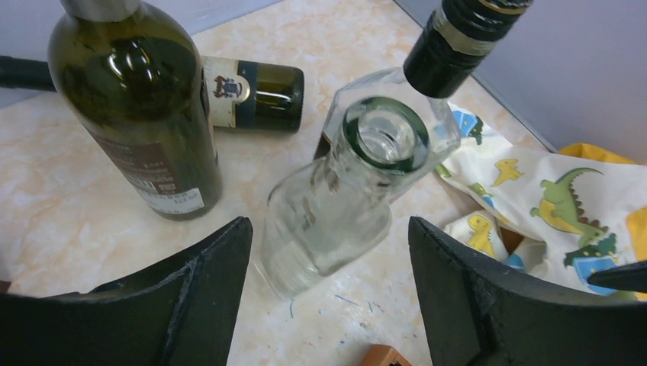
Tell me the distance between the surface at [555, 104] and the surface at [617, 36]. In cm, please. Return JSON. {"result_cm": 11.7}
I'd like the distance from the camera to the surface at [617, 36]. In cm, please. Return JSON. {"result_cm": 40.9}
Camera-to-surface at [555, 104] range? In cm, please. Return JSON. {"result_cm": 50.8}
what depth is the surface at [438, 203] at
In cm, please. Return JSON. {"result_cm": 40.2}
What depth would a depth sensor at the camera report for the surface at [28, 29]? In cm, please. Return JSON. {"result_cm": 31.3}
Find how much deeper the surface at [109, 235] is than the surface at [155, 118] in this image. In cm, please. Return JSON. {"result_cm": 13.0}
